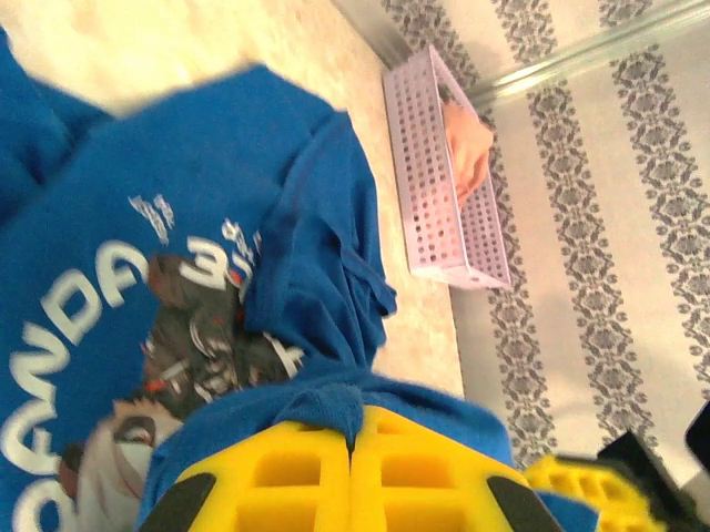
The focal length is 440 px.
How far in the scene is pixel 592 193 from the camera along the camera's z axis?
70.6 cm

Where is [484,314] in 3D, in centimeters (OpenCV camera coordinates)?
(24.1, 7.9, 77.0)

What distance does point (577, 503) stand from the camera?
17.6 cm

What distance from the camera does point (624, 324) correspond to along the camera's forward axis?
65.4cm

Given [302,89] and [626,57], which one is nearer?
[302,89]

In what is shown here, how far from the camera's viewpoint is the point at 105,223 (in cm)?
22.1

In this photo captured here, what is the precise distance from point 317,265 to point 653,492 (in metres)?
0.26

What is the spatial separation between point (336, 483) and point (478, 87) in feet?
2.87

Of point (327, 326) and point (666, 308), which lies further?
point (666, 308)

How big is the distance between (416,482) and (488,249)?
2.412 feet

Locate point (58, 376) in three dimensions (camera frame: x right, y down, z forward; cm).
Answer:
(-12.8, 4.7, 19.1)

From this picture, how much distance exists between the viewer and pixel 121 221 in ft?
0.75

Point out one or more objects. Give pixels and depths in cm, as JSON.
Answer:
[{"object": "basket", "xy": [438, 200], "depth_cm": 57.1}, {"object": "fabric", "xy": [222, 166], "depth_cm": 31.3}]

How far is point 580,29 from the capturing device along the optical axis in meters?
0.70

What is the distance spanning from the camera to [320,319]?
1.128 ft

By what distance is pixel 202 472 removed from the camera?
65 mm

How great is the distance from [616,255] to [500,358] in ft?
0.80

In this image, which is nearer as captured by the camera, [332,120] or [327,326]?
[327,326]
